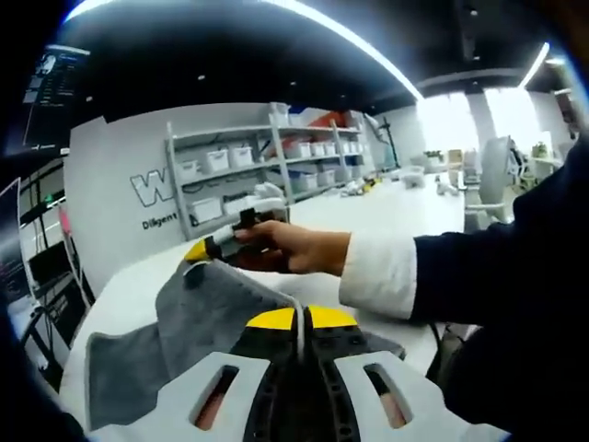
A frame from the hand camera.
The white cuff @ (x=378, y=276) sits eighteen centimetres from the camera.
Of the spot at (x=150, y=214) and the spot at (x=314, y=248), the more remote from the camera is the spot at (x=150, y=214).
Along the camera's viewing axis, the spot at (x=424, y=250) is eighteen centimetres out.
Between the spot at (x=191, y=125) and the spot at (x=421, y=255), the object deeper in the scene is the spot at (x=191, y=125).
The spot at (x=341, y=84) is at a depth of three hundred forty-three centimetres.
